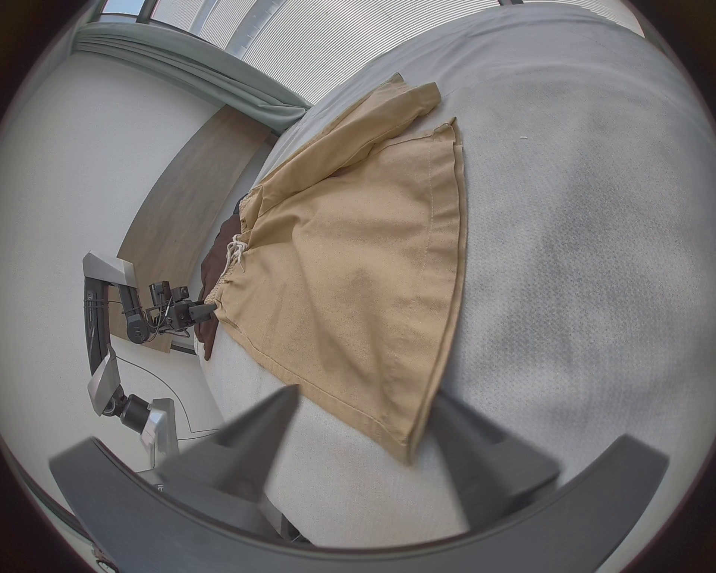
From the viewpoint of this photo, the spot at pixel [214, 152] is 82.2 cm away.
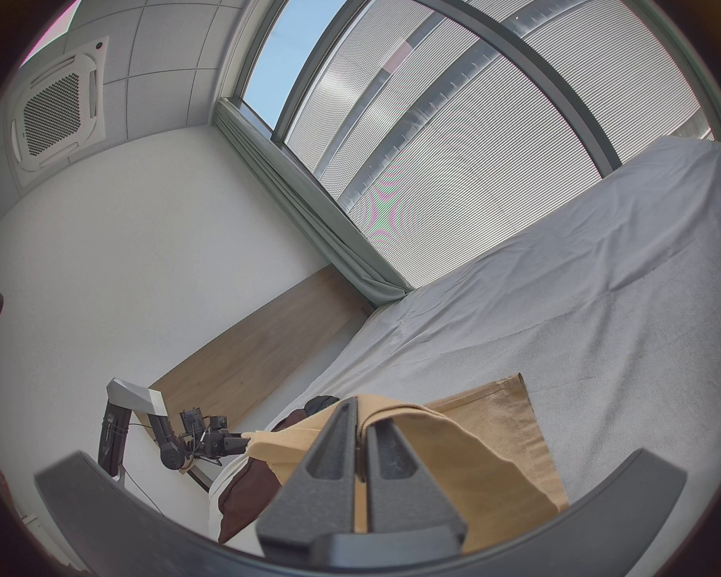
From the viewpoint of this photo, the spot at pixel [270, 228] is 134.0 cm away.
